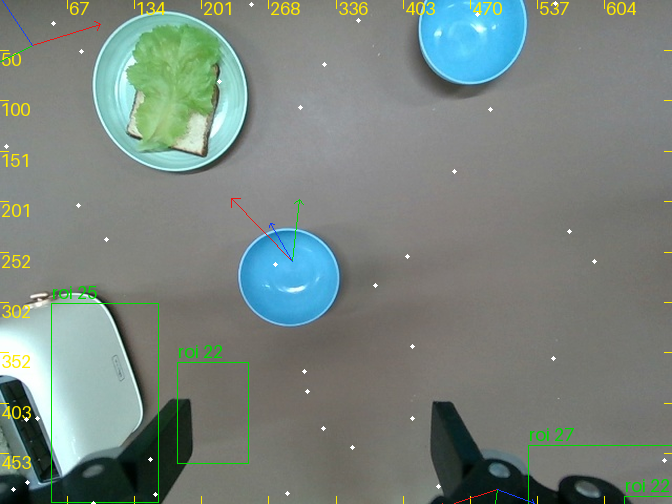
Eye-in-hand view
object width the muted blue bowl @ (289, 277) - 13.8 cm
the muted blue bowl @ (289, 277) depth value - 59.2 cm
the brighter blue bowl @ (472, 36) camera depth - 54.6 cm
